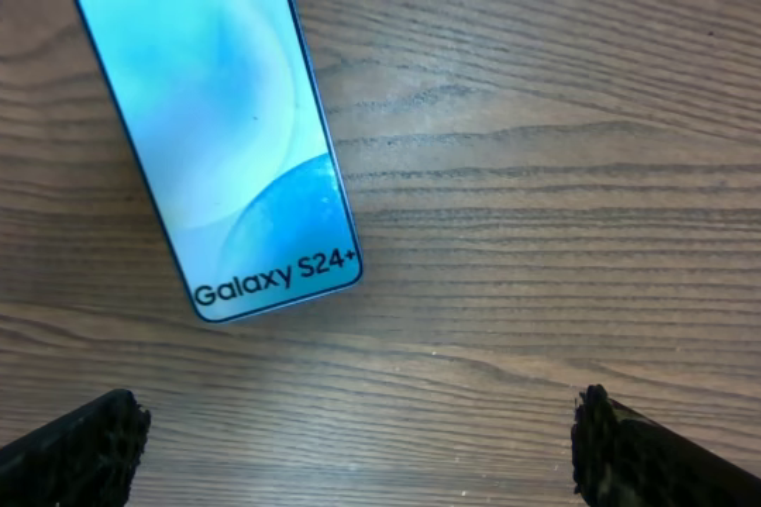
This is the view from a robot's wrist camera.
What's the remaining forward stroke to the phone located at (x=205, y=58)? 113 mm.
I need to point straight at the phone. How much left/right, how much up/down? Left 59 mm, then up 63 mm.
